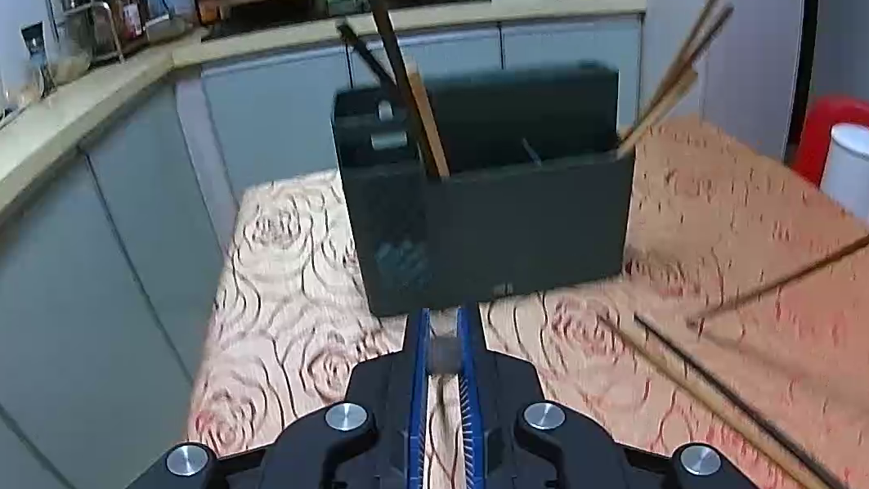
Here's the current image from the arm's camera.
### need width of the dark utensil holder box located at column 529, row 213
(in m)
0.205 m

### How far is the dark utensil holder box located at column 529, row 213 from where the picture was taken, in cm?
35.4 cm

